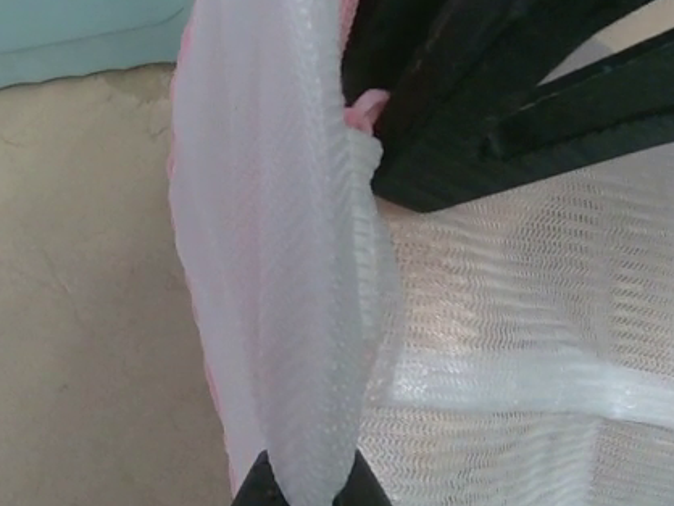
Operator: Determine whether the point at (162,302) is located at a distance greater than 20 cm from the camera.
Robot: Yes.
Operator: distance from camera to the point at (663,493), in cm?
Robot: 12.1 cm.
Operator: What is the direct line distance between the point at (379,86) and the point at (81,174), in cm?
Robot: 30.5 cm.
